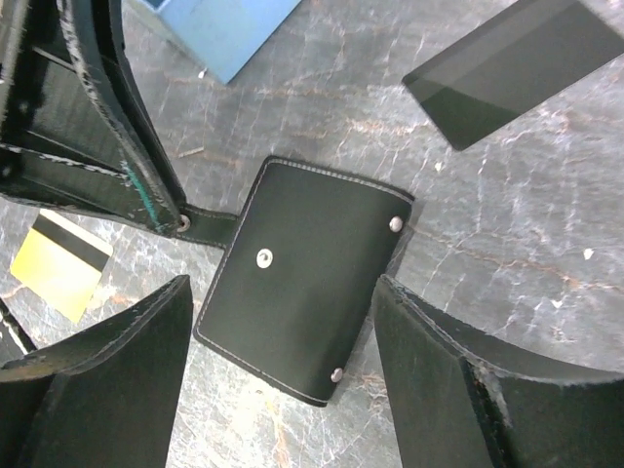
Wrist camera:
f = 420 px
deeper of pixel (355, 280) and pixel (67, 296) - pixel (67, 296)
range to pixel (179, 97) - 28 centimeters
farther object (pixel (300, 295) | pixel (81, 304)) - pixel (81, 304)
